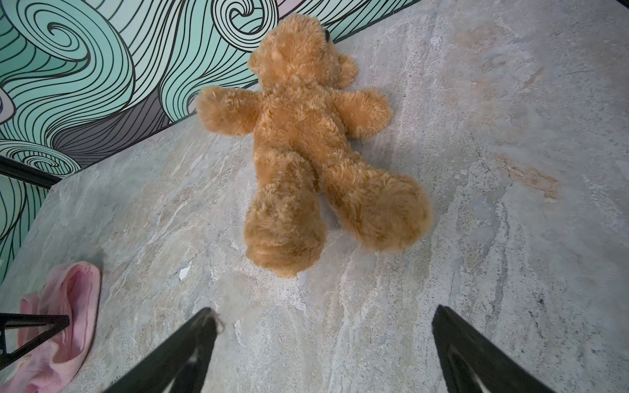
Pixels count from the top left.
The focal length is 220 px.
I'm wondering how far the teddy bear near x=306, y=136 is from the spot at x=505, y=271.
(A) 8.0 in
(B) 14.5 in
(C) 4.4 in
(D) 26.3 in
A
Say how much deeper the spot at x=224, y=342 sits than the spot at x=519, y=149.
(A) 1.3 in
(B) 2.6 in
A
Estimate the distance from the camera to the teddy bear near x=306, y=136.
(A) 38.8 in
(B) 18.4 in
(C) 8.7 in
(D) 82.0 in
C
